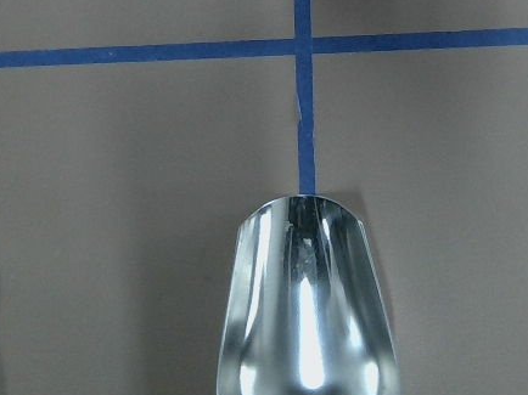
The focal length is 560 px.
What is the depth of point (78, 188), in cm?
35.3
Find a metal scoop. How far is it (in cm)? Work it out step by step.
Pixel: (307, 317)
Opposite edges: (228, 303), (383, 303)
Size in the image = 383 − 228 = 155 px
Actual size ≈ 9.0 cm
Distance from the camera = focal length × actual size ÷ size in the image = 560 × 9.0 ÷ 155 = 32.5 cm
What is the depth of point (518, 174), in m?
0.334
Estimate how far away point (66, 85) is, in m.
0.353
